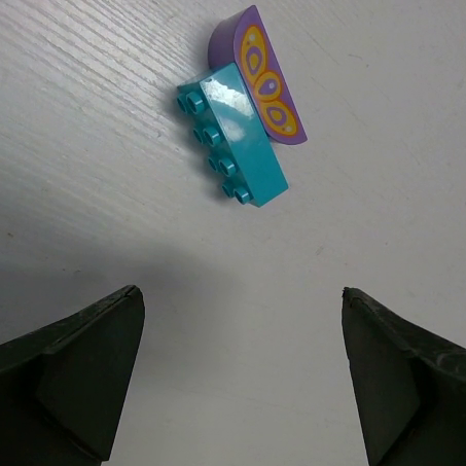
Quick one: lateral offset from the jaws to the purple plastic brick at pixel (225, 41) (millimeters)? Leave out the unit. Use signs: + is right.
=> -9
I need the approach-axis distance from the fingertips to the purple plastic brick at pixel (225, 41). (in millimeters) Leave out the unit.
=> 101
